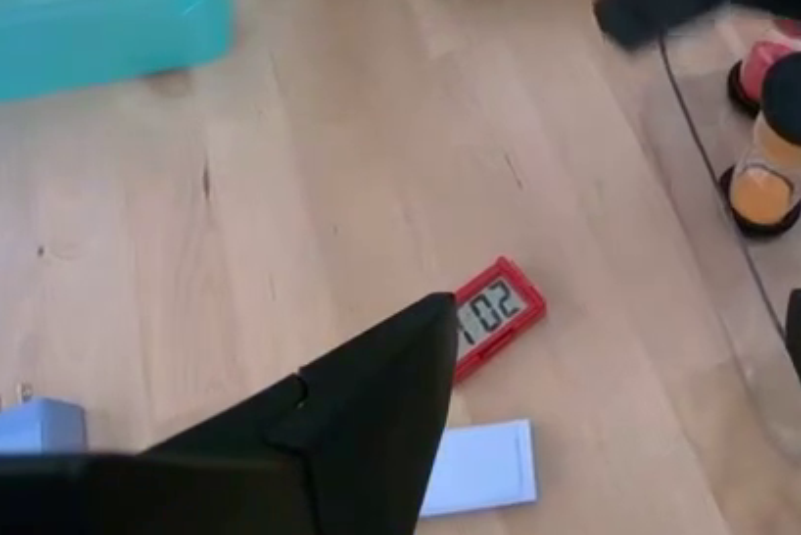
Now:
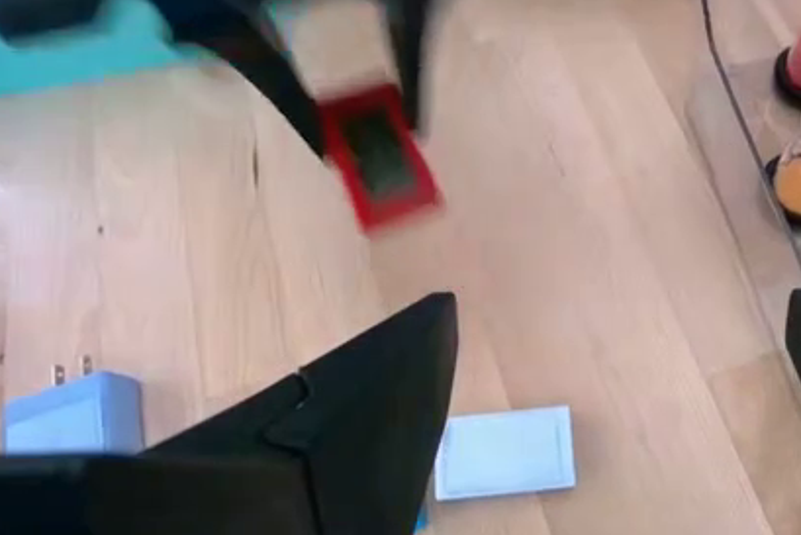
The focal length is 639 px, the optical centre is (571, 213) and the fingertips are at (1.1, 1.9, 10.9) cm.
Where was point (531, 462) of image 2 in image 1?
[492, 477]
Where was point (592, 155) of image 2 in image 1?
[549, 167]
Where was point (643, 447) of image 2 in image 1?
[603, 459]
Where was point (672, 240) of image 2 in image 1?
[629, 250]
